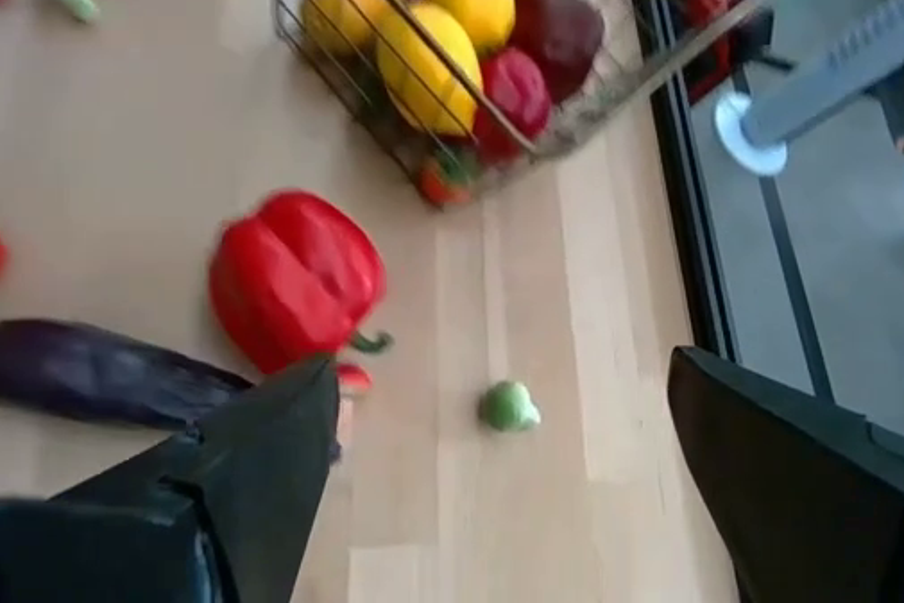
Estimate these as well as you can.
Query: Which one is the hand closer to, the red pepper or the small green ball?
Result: The red pepper, it's closer.
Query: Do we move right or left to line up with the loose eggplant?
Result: Left, as far as I can tell.
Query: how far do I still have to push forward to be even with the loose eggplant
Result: Still 11.6 centimeters.
